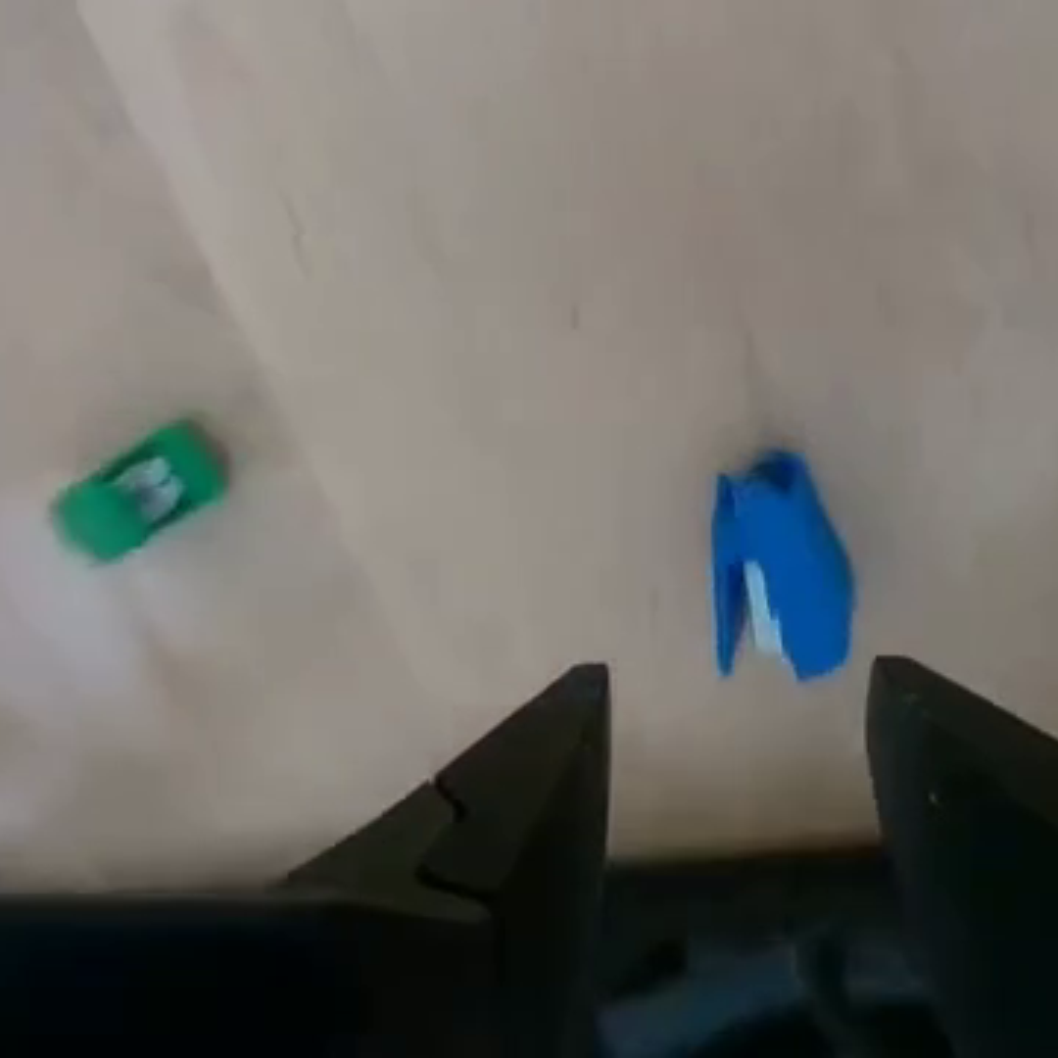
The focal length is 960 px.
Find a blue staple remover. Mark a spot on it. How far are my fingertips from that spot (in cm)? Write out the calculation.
Where the fingertips would meet: pixel (737, 699), depth ≈ 10.9 cm
Blue staple remover: pixel (774, 574), depth ≈ 16.5 cm
Ahead = object depth − fingertip depth = 16.5 − 10.9 = 5.6 cm
Right of the fingertips ≈ 1.2 cm
Down from the fingertips ≈ -1.2 cm
Total distance = √(ahead² + right² + down²) = √(5.6² + 1.2² + (-1.2)²) = 5.9 cm
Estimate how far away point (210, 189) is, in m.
0.170
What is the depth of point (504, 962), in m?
0.060
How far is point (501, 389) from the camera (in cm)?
17.7
